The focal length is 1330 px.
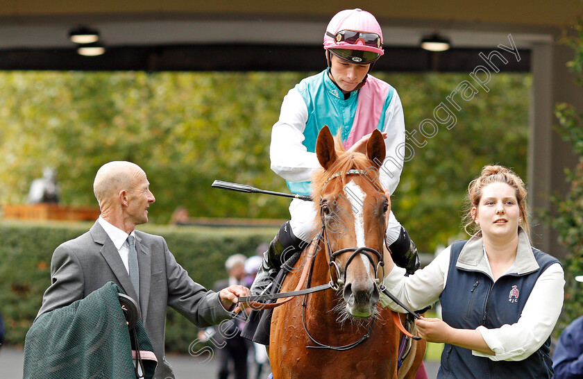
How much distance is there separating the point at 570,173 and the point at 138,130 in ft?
90.6

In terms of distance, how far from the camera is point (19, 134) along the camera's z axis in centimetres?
4250

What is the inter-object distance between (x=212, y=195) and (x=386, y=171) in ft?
107

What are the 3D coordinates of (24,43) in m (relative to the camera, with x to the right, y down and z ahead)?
(-3.70, -2.02, 18.48)

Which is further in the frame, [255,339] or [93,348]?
[255,339]

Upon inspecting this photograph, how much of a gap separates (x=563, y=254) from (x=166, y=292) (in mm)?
10514

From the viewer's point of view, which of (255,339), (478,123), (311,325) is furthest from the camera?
(478,123)

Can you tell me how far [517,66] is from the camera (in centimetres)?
1983

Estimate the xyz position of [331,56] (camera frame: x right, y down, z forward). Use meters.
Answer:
(0.24, -0.79, 7.94)

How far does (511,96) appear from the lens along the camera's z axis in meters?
32.9

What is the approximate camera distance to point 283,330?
7.30 m

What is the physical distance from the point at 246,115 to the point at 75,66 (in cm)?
1714

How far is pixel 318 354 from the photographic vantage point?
6.93 metres

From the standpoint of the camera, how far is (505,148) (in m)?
32.5

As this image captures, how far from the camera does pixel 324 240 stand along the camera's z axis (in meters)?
6.58

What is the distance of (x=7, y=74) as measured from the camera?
41.7m

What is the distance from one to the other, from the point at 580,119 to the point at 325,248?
272 inches

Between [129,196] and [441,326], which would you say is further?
[129,196]

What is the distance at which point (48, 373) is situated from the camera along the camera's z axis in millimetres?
6055

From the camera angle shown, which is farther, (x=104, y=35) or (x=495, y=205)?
(x=104, y=35)

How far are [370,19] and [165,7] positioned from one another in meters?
9.95

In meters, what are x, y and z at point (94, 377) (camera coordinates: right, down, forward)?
(-0.90, 0.86, 6.09)

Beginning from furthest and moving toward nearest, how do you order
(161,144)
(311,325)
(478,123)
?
(161,144)
(478,123)
(311,325)
